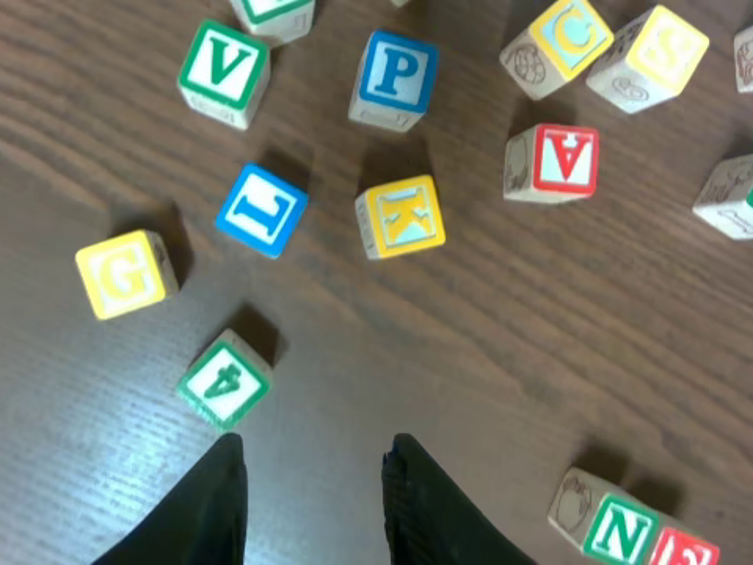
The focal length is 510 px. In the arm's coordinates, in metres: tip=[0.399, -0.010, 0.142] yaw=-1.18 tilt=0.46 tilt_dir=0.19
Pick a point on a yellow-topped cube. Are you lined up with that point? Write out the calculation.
Yellow-topped cube: pixel (124, 266)
Going straight down, the gripper lands at: (278, 349)
Error right in the image ≈ -0.064 m
Error up in the image ≈ 0.038 m
Image right, in the arm's axes = (cos(yaw), sin(yaw)) = (cos(-1.18), sin(-1.18)) = (0.381, -0.925)
Image up, in the arm's axes = (-sin(yaw), cos(yaw)) = (0.925, 0.381)
Move = error right × image right + error up × image up = -0.064 × (0.381, -0.925) + 0.038 × (0.925, 0.381) = (0.011, 0.074) m
Target = tip + move = (0.399, -0.010) + (0.011, 0.074) = (0.410, 0.064) m
Length of the move = √(0.011² + 0.074²) = 0.075 m
Lined up (within 0.02 m)? 0.075 ≥ 0.02, so no
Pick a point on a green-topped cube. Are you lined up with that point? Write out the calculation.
Green-topped cube: pixel (225, 383)
Going straight down, the gripper lands at: (278, 349)
Error right in the image ≈ -0.023 m
Error up in the image ≈ -0.010 m
Image right, in the arm's axes = (cos(yaw), sin(yaw)) = (cos(-1.18), sin(-1.18)) = (0.381, -0.925)
Image up, in the arm's axes = (-sin(yaw), cos(yaw)) = (0.925, 0.381)
Move = error right × image right + error up × image up = -0.023 × (0.381, -0.925) + (-0.010) × (0.925, 0.381) = (-0.018, 0.017) m
Target = tip + move = (0.399, -0.010) + (-0.018, 0.017) = (0.381, 0.007) m
Length of the move = √((-0.018)² + 0.017²) = 0.025 m
Lined up (within 0.02 m)? 0.025 ≥ 0.02, so no
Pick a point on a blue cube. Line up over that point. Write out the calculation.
Blue cube: pixel (264, 206)
Going straight down, the gripper lands at: (278, 349)
Error right in the image ≈ -0.007 m
Error up in the image ≈ 0.064 m
Image right, in the arm's axes = (cos(yaw), sin(yaw)) = (cos(-1.18), sin(-1.18)) = (0.381, -0.925)
Image up, in the arm's axes = (-sin(yaw), cos(yaw)) = (0.925, 0.381)
Move = error right × image right + error up × image up = -0.007 × (0.381, -0.925) + 0.064 × (0.925, 0.381) = (0.057, 0.031) m
Target = tip + move = (0.399, -0.010) + (0.057, 0.031) = (0.456, 0.021) m
Length of the move = √(0.057² + 0.031²) = 0.065 m
Lined up before the move (within 0.02 m)? 0.065 ≥ 0.02, so no
